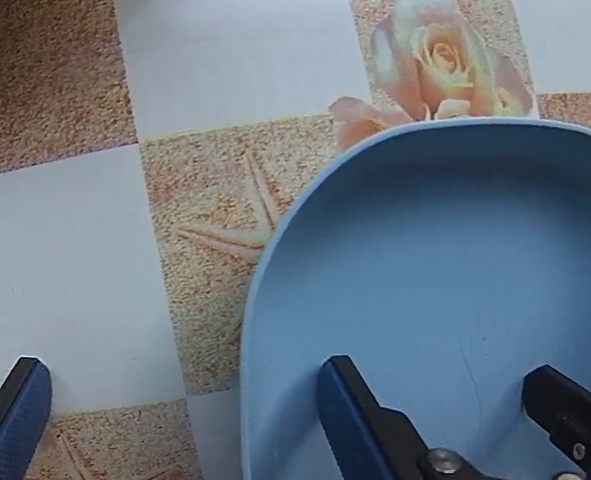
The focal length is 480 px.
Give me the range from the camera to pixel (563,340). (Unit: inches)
6.1 in
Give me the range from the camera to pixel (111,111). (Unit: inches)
4.6 in
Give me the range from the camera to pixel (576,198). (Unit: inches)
6.0 in
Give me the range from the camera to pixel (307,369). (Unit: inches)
4.9 in
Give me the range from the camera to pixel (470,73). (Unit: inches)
5.7 in
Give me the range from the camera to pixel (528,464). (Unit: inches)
6.0 in
